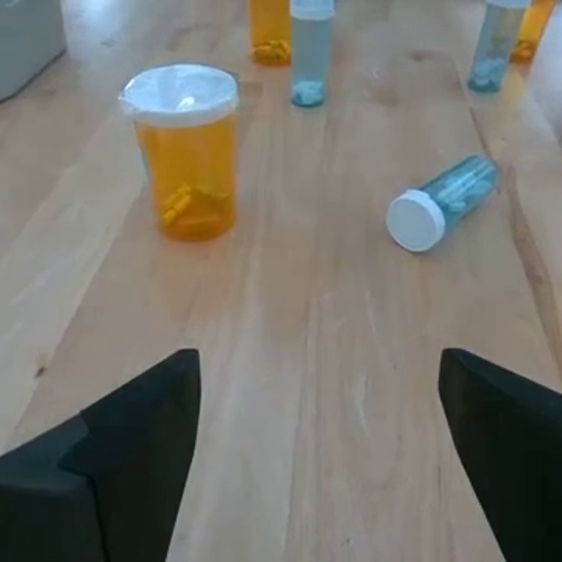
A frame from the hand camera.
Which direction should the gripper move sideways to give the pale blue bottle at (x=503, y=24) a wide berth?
Left.
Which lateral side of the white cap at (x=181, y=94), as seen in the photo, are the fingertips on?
Right.
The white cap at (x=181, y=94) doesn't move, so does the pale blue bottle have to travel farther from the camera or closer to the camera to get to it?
Closer.
